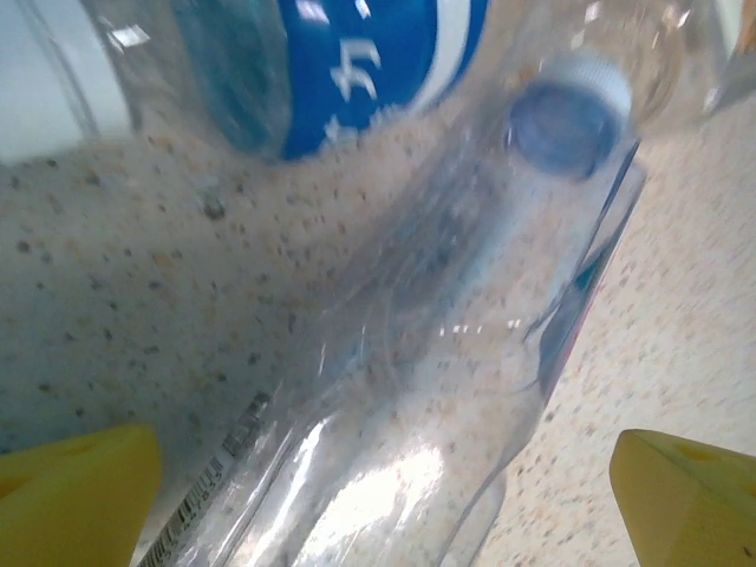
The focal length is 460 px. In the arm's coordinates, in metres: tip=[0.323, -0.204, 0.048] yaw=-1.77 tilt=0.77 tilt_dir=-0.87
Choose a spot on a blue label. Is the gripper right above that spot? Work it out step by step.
Blue label: pixel (371, 62)
Where the gripper would land: (316, 420)
Gap right in the picture ~ -0.013 m, ignoring height (the point only appears right of the landing spot because of the viewpoint)
Gap up in the picture ~ 0.070 m
Picture right, in the arm's axes = (cos(yaw), sin(yaw)) = (cos(-1.77), sin(-1.77)) = (-0.198, -0.980)
Picture up, in the arm's axes = (-sin(yaw), cos(yaw)) = (0.980, -0.198)
Move = gap right * picture right + gap up * picture up = -0.013 * (-0.198, -0.980) + 0.070 * (0.980, -0.198) = (0.071, -0.001) m
Goal = tip + move = (0.323, -0.204) + (0.071, -0.001) = (0.394, -0.205) m
Length of the move = sqrt(0.071**2 + (-0.001)**2) = 0.071 m
Lined up (within 0.02 m)? 0.071 >= 0.02, so no
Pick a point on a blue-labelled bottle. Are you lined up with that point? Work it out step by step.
Blue-labelled bottle: pixel (287, 77)
Where the gripper would land: (316, 420)
Gap right in the picture ~ -0.027 m
Gap up in the picture ~ 0.064 m
Picture right, in the arm's axes = (cos(yaw), sin(yaw)) = (cos(-1.77), sin(-1.77)) = (-0.198, -0.980)
Picture up, in the arm's axes = (-sin(yaw), cos(yaw)) = (0.980, -0.198)
Move = gap right * picture right + gap up * picture up = -0.027 * (-0.198, -0.980) + 0.064 * (0.980, -0.198) = (0.068, 0.014) m
Goal = tip + move = (0.323, -0.204) + (0.068, 0.014) = (0.391, -0.190) m
Length of the move = sqrt(0.068**2 + 0.014**2) = 0.069 m
Lined up (within 0.02 m)? 0.069 >= 0.02, so no
